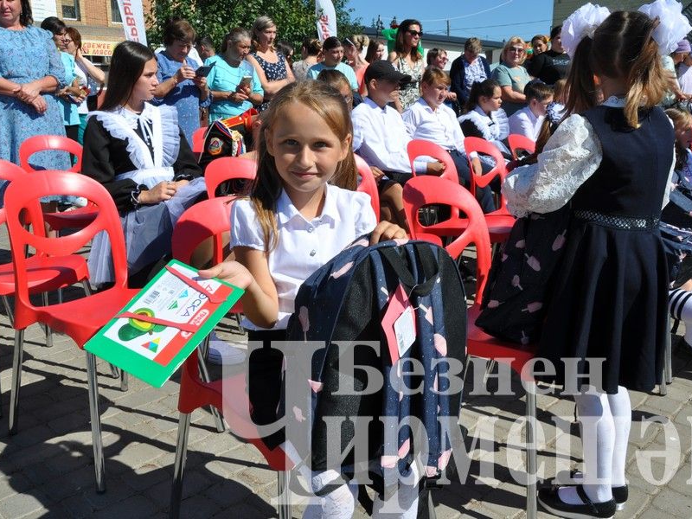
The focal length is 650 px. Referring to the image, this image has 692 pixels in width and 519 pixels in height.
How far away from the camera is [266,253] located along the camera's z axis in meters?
1.89

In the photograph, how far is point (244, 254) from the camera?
6.13 feet

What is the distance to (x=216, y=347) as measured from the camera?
104 inches

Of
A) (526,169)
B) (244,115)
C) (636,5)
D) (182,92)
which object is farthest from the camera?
(636,5)

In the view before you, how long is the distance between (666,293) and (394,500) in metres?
1.17

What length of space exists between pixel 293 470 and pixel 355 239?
31.2 inches

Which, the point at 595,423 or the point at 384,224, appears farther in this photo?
the point at 595,423

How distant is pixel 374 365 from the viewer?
1609 mm

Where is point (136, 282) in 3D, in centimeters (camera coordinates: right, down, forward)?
(-104, 11, 327)

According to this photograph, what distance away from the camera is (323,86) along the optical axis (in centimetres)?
197

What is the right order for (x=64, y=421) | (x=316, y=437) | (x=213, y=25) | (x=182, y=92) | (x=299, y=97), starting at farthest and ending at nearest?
(x=213, y=25), (x=182, y=92), (x=64, y=421), (x=299, y=97), (x=316, y=437)

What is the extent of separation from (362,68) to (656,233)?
6.51 metres

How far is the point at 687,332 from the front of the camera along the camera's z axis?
3.76m

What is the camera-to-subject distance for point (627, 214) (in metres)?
2.11

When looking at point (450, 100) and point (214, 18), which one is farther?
point (214, 18)

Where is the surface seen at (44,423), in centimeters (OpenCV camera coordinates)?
(-136, 74, 296)

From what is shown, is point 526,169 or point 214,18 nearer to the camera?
point 526,169

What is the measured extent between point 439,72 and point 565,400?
3.29m

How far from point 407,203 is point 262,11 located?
7.97 metres

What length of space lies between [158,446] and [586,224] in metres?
1.95

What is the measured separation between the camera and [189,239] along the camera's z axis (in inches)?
109

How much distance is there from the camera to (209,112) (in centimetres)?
616

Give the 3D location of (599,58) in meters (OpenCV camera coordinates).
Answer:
(0.85, -0.67, 2.16)
